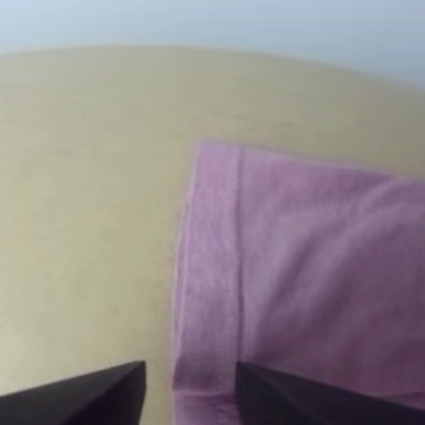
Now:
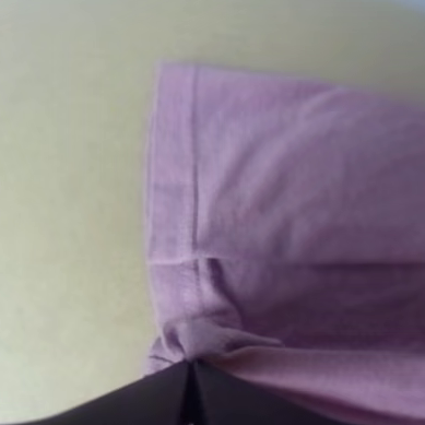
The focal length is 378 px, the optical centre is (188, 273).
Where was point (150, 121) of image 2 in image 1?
[184, 209]
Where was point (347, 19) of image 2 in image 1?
[396, 106]
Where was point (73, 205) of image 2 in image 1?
[80, 305]
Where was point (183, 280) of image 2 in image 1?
[220, 416]
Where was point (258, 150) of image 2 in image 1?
[315, 249]
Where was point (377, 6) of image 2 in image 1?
[421, 93]
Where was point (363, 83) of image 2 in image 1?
[421, 173]
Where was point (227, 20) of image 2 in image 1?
[272, 102]
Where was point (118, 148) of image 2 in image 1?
[143, 237]
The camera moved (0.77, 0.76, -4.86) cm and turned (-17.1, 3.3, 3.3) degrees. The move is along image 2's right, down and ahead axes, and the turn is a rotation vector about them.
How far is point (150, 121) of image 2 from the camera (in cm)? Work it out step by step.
Same point in image 1: (184, 209)
Lens distortion: too large to triangulate
Estimated depth: about 21.9 cm
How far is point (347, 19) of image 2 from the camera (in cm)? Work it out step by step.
Same point in image 1: (396, 106)
Lens distortion: too large to triangulate
Estimated depth: about 28.2 cm
